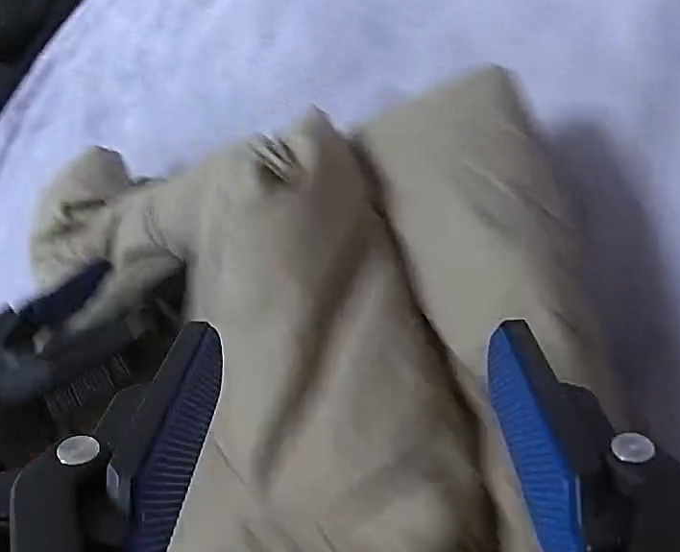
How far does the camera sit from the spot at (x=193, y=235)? 23.6 centimeters
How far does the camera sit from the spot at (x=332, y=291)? 20.4 centimeters
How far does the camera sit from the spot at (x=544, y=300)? 17.4 centimeters
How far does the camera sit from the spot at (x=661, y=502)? 6.8 centimeters
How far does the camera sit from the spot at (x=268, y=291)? 20.4 centimeters
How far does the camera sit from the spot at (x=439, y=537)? 17.3 centimeters
